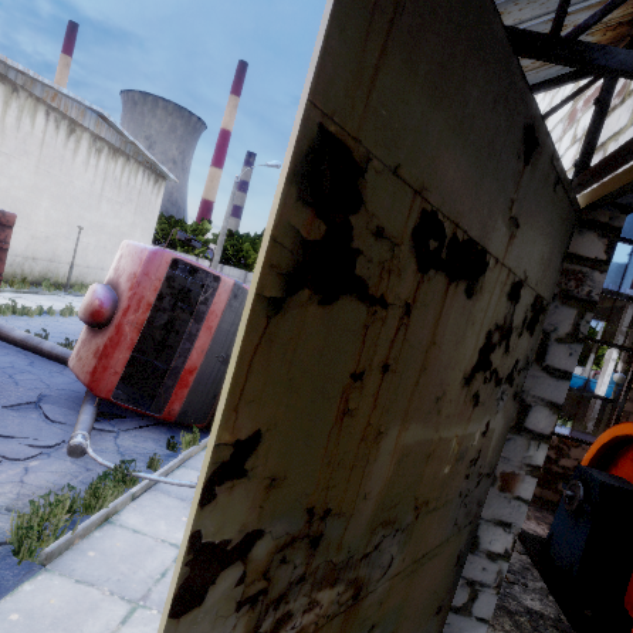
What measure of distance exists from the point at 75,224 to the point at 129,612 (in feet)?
76.8

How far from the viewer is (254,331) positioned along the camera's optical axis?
3.49 ft

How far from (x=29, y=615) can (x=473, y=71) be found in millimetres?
4878

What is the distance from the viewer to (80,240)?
24135 millimetres

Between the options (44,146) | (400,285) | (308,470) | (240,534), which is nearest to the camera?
(240,534)

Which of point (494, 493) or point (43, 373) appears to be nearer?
point (494, 493)

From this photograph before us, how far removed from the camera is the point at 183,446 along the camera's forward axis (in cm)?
770

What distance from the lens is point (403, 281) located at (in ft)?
5.05

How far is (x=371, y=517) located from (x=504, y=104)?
5.63ft

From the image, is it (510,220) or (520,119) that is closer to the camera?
(520,119)

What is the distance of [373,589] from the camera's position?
2.04m

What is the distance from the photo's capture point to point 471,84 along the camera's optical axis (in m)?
1.56

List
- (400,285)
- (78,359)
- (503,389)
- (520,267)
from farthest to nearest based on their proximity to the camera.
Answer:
(78,359), (503,389), (520,267), (400,285)

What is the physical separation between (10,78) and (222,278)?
1629cm

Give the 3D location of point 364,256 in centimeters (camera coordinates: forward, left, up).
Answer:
(133, -14, 17)

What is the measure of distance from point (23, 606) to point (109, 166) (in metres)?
25.1

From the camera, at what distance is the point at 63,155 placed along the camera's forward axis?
70.7ft

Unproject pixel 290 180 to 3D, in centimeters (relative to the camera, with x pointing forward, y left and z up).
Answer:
(104, 6, 30)

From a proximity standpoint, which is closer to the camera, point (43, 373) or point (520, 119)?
point (520, 119)

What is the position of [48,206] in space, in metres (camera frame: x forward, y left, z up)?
(21.50, 12.43, 5.06)

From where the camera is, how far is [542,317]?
3145 mm

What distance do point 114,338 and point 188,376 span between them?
142cm

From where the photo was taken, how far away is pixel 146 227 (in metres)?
29.9
